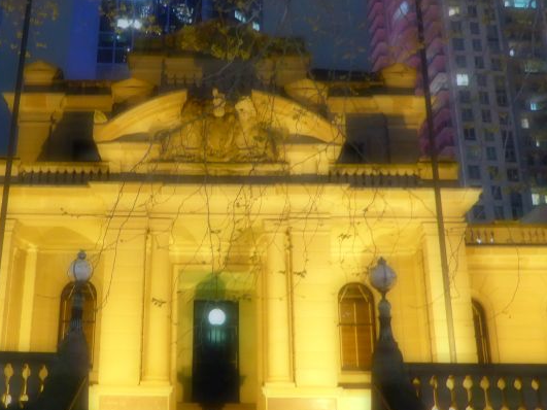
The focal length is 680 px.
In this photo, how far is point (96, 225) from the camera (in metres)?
21.3

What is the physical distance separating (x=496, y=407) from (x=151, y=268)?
1148cm

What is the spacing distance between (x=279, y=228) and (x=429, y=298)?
17.7 ft

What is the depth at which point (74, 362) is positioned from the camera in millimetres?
10695

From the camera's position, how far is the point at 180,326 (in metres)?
23.6

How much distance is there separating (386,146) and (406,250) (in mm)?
5245

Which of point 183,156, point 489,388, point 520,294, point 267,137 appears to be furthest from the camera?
point 520,294

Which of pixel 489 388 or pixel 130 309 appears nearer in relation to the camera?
pixel 489 388

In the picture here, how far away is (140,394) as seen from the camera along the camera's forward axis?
60.4 ft

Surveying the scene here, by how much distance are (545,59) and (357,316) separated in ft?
54.2

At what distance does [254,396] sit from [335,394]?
521cm

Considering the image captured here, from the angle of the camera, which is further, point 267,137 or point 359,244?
point 359,244

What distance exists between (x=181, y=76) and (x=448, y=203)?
35.6 feet

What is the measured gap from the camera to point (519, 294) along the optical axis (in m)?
24.7

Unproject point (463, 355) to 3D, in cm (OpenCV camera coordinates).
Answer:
(550, 442, 2060)

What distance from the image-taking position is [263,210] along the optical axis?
20398mm

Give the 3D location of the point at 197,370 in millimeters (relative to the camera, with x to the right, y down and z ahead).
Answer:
(-2698, 5795, 23626)

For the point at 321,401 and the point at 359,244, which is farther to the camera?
the point at 359,244

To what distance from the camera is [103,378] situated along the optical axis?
18657 mm

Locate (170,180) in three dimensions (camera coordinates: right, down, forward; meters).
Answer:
(-2.99, -0.70, 19.31)

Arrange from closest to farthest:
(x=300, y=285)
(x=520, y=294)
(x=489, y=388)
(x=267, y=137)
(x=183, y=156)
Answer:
(x=489, y=388) < (x=267, y=137) < (x=183, y=156) < (x=300, y=285) < (x=520, y=294)

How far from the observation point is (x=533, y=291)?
24842 millimetres

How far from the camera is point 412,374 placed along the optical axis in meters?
11.5
